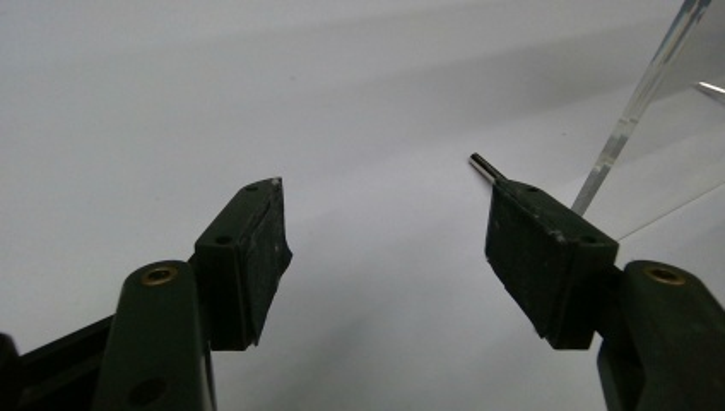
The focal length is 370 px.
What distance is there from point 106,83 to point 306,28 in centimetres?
12.7

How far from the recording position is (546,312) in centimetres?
8.0

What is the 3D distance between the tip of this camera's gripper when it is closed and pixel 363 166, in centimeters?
7.8

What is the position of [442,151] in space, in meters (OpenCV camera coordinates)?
(0.042, -0.029, 0.198)

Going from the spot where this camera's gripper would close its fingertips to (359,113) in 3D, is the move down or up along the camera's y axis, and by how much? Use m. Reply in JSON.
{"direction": "up", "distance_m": 0.047}

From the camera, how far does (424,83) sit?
23.5 cm

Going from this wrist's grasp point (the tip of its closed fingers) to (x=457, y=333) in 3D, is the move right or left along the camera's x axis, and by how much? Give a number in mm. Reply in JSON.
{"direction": "right", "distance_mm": 31}

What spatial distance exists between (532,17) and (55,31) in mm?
344

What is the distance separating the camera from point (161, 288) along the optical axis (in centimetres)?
6.6

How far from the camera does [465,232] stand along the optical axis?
0.550 feet

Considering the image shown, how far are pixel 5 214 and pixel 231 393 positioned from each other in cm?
11.5

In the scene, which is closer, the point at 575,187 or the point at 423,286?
the point at 423,286

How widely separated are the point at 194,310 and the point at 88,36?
0.24m

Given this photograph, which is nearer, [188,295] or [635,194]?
[188,295]

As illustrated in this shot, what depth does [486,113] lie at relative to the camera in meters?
0.22

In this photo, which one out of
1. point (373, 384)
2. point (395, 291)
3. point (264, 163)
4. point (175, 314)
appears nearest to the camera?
point (175, 314)

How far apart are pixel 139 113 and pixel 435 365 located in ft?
0.59

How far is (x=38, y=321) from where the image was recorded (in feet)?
0.40

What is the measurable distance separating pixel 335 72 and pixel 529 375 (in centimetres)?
18.9

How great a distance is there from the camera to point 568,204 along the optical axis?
0.611ft

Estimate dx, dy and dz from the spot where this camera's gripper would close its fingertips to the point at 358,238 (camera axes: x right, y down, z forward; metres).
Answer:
(-0.007, 0.019, 0.050)

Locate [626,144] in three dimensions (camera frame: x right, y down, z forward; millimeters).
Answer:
(160, -37, 223)

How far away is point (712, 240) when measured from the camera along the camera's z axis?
184mm

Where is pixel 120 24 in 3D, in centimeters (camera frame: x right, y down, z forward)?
(-15.1, -11.3, 22.9)

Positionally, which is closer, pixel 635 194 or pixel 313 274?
pixel 313 274

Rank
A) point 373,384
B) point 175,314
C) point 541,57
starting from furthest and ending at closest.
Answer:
point 541,57
point 373,384
point 175,314

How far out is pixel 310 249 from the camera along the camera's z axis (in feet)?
0.50
